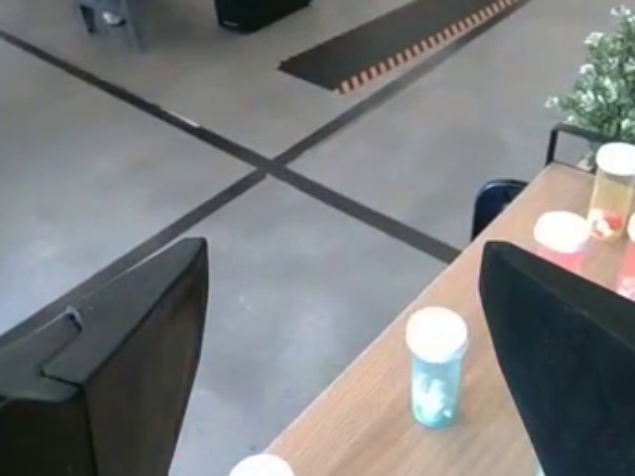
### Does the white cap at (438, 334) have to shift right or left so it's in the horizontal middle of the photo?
Left.

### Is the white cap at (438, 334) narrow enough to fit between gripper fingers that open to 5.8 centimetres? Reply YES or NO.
YES.

